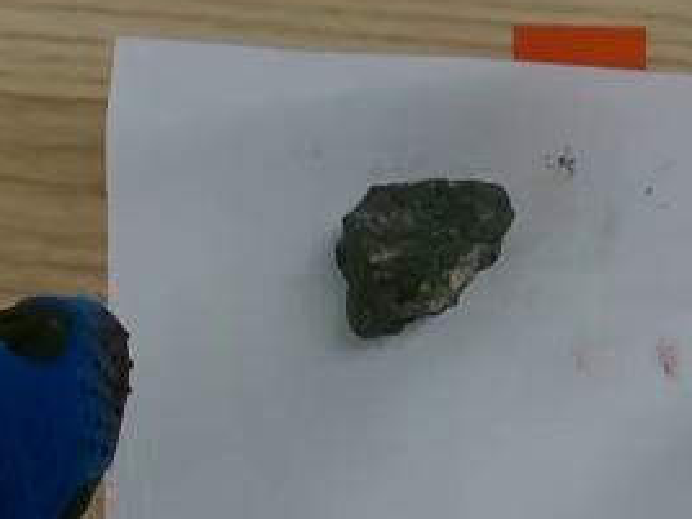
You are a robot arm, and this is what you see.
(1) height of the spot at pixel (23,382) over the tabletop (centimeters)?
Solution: 7.1
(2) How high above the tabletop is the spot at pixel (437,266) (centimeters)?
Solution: 1.9
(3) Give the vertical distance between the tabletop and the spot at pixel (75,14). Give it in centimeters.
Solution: 0.0
